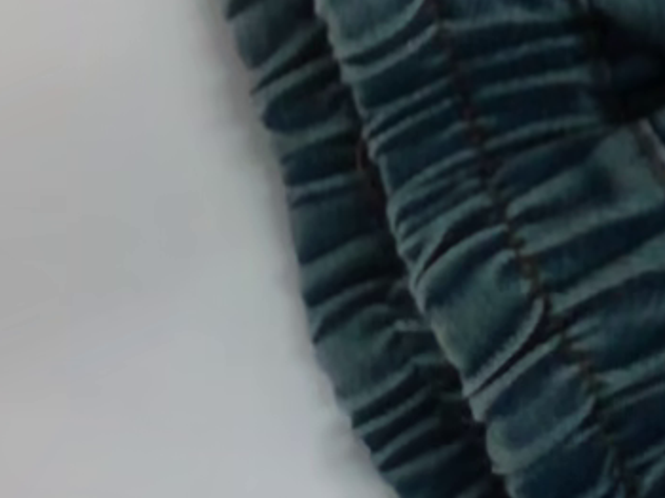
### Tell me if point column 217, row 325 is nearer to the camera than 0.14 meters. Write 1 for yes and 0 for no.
0

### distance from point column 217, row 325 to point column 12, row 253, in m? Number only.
0.035

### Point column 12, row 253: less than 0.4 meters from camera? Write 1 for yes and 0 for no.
1

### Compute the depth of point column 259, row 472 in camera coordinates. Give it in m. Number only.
0.185

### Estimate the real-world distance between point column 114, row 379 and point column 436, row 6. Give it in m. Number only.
0.077

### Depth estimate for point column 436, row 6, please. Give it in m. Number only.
0.173

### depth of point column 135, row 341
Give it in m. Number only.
0.187

